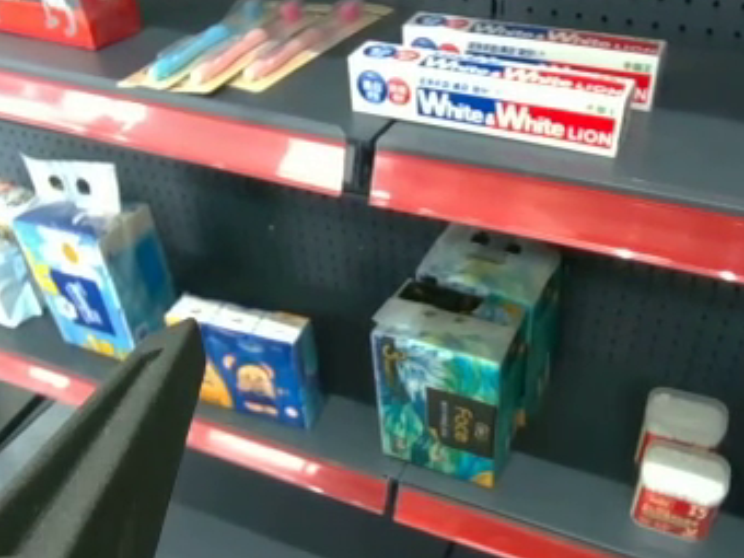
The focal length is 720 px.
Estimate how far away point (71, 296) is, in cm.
83.2
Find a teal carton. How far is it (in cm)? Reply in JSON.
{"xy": [445, 335], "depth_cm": 66.1}
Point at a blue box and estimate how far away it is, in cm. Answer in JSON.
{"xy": [95, 259], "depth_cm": 77.5}
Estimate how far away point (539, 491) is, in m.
0.760
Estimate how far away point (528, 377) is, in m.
0.759
